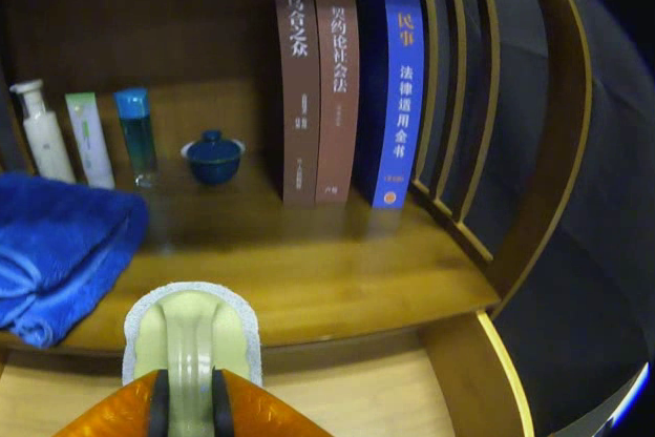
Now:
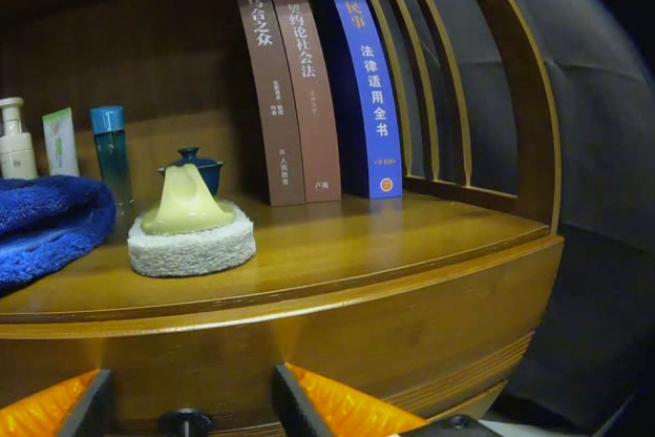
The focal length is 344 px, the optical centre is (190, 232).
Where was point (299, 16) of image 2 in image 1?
[342, 22]
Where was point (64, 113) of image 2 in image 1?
[88, 97]
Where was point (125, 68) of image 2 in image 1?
[146, 32]
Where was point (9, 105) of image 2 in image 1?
[30, 90]
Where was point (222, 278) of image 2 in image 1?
hidden
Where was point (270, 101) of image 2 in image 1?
[295, 113]
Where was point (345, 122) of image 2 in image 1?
[367, 131]
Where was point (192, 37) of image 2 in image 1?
out of view
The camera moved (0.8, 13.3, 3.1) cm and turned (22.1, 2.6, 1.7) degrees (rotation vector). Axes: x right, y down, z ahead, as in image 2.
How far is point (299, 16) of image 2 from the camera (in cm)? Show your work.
In image 1: (342, 22)
Lens distortion: too large to triangulate
Depth by eye ≈ 26.7 cm
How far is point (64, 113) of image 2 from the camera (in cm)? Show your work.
In image 1: (88, 97)
Lens distortion: too large to triangulate
Depth by eye ≈ 37.0 cm
